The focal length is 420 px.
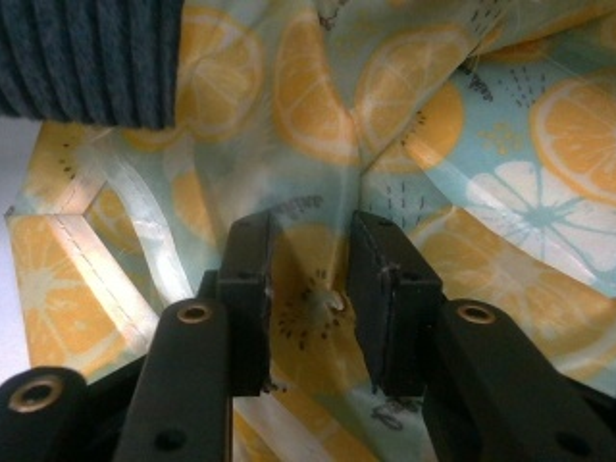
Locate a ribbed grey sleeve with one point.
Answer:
[25,58]

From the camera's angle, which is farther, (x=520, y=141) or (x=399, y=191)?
(x=520, y=141)

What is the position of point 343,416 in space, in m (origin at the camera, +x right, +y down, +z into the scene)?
(0.008, 0.043, 0.096)

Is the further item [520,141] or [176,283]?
[520,141]

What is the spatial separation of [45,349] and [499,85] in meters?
0.152

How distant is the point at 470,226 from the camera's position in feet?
0.334

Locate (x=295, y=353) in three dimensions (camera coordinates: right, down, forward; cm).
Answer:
(-0.3, 2.7, 9.3)

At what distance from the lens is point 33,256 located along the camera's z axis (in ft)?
0.335

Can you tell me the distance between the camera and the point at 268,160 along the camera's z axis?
0.097m

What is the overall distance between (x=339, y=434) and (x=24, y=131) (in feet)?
0.492

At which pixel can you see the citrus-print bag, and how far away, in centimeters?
(536,145), 13.1 centimeters

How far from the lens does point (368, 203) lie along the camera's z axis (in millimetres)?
102

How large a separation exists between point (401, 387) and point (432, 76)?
0.284 feet

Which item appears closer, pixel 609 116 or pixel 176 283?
pixel 176 283

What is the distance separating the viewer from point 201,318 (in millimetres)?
68

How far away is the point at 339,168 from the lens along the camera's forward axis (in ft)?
0.308

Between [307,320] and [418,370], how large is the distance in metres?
0.027

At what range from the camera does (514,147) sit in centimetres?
13.1

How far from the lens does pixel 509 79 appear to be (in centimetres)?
14.1
